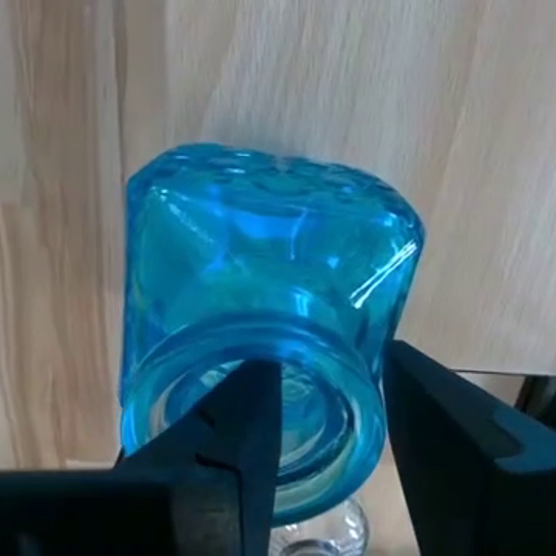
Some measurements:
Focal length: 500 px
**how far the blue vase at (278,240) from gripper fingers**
3.2cm from the fingertips.

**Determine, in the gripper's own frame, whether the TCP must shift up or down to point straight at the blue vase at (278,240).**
Go up.

